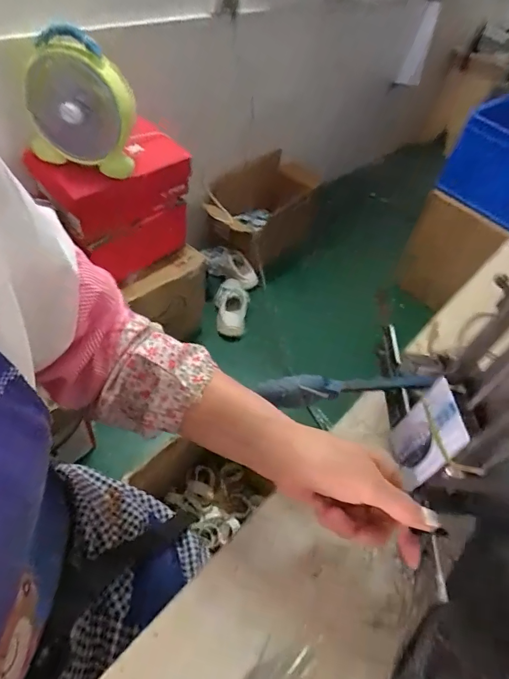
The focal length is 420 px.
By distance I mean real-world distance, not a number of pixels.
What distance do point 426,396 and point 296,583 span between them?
19.5 centimetres

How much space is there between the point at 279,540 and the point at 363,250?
1.322 m

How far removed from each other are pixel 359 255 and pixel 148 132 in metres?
0.844

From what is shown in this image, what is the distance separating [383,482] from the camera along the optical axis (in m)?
0.311

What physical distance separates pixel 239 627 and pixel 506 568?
22.8 cm

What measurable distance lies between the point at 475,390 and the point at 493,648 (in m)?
0.193

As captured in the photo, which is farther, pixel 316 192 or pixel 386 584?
pixel 316 192

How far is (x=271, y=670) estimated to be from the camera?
0.319 m

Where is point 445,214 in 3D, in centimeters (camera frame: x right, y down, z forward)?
(60.3, -39.3, 131.2)

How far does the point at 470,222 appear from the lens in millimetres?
1263

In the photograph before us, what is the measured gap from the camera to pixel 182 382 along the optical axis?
0.342 m

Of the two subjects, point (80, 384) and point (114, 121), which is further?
point (114, 121)

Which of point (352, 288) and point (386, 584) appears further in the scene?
point (352, 288)

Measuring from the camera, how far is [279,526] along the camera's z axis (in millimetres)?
377

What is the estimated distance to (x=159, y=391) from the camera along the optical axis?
0.339 meters

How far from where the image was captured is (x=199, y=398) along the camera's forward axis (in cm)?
33.8

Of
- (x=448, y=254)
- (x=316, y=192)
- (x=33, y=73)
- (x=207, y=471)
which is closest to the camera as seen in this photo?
(x=33, y=73)

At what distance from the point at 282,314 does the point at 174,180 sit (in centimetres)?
69.1

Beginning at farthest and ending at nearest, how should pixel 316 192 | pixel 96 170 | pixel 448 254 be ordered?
pixel 316 192 → pixel 448 254 → pixel 96 170

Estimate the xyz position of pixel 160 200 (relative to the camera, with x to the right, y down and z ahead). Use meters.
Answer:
(-0.226, -0.334, 0.998)

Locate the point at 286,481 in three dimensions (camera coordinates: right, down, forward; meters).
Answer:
(0.025, 0.112, 0.326)

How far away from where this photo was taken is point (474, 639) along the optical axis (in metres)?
0.316

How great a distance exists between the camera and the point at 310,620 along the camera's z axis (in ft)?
1.129
